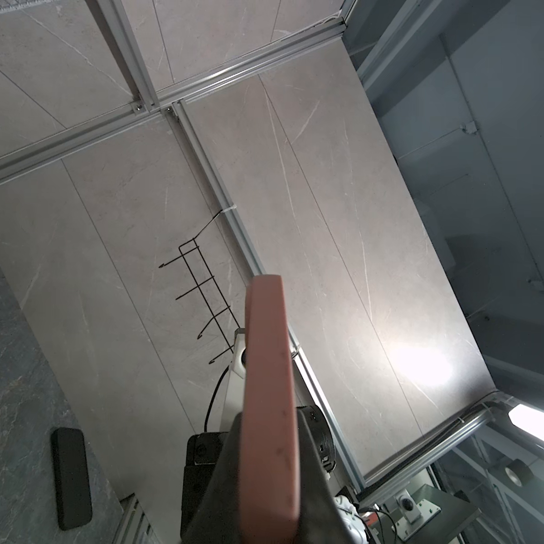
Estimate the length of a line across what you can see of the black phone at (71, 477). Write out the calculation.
Physical size ≈ 6.0 cm
Edge pixels: (54, 479), (88, 476)
Size in pixels = sqrt((88 - 54)^2 + (479 - 476)^2) = 34 px
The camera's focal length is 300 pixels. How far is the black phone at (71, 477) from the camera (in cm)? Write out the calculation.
Depth = focal length * physical size / size in pixels = 300 * 6.0 / 34 = 52.9 cm
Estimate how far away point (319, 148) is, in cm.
79.7
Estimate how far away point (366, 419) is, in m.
0.790
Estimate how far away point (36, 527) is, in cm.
44.2
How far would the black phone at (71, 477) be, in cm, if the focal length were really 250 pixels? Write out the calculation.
Depth = focal length * physical size / size in pixels = 250 * 6.0 / 34 = 44.1 cm
